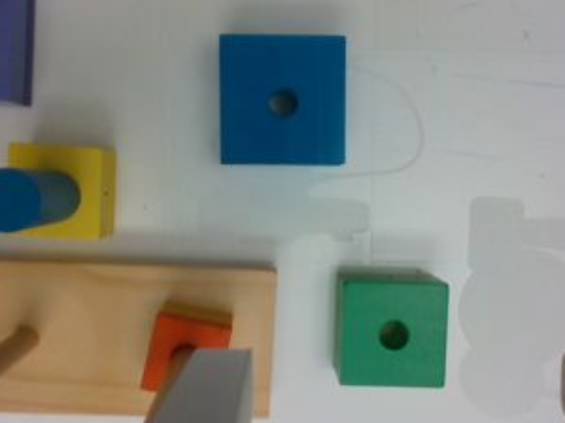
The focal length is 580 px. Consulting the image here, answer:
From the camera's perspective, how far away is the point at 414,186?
0.354 metres

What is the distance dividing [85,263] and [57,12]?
0.482ft

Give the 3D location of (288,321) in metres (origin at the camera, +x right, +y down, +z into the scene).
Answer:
(0.003, 0.068, 0.356)

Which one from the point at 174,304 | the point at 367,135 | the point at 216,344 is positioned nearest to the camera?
the point at 216,344

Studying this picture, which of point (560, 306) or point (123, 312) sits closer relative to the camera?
point (123, 312)

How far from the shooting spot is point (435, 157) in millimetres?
354

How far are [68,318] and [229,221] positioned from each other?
0.349ft

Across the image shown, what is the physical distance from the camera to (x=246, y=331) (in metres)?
0.336

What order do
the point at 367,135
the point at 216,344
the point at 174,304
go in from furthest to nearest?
1. the point at 367,135
2. the point at 174,304
3. the point at 216,344

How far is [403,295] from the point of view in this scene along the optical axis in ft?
1.078

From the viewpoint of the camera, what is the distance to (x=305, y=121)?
1.048ft

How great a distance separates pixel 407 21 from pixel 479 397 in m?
0.235

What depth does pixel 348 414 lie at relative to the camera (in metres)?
0.362

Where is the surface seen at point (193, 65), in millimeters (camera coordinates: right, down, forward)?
(-53, -87, 344)

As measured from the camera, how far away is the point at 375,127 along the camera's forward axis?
351mm

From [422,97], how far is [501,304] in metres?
0.137

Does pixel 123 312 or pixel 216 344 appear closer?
pixel 216 344

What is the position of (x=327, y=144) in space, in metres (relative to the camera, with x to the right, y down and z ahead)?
(0.025, -0.037, 0.321)

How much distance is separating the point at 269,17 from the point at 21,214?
181 millimetres

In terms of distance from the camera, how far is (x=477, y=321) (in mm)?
362

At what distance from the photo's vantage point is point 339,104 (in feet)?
1.048

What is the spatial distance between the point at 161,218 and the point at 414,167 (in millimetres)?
157
